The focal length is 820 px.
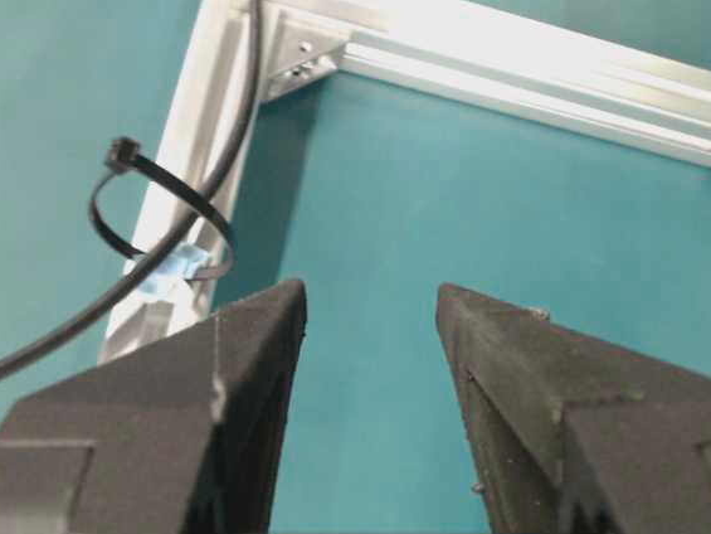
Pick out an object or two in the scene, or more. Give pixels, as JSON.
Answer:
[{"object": "wire", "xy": [214, 173]}]

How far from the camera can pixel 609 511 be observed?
0.217ft

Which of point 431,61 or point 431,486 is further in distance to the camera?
point 431,61

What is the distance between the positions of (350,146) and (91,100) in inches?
4.09

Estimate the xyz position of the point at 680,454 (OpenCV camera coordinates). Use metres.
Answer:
(0.029, 0.016, 0.072)

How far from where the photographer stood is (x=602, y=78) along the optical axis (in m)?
0.349

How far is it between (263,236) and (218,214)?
0.083 m

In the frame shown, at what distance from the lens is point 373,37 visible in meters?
0.333

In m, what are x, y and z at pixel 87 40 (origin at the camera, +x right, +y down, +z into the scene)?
(-0.108, -0.091, 0.329)

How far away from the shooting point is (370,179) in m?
0.333

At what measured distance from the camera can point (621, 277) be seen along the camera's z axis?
0.341 metres

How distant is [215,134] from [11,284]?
3.51 inches

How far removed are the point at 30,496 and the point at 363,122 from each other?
291 mm

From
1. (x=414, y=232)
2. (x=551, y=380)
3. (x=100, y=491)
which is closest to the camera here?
(x=100, y=491)

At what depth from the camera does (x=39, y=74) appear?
31.9 centimetres

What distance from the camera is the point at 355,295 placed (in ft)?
1.021

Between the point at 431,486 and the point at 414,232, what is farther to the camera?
the point at 414,232

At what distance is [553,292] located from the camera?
331 mm
